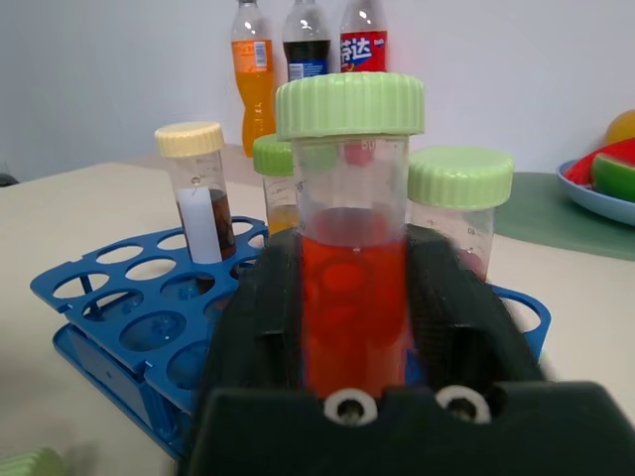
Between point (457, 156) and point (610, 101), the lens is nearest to point (457, 156).
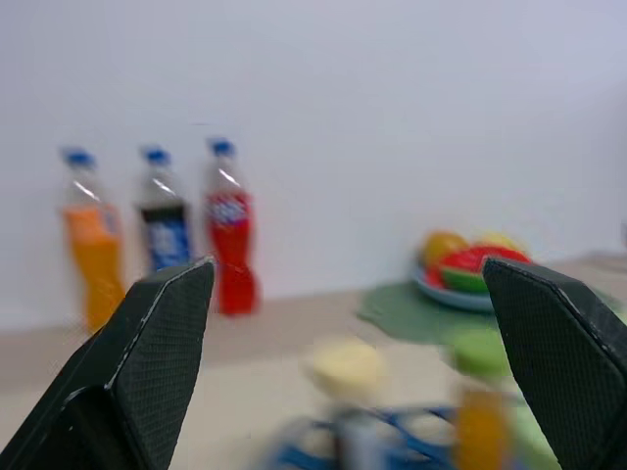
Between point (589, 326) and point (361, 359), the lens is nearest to point (589, 326).
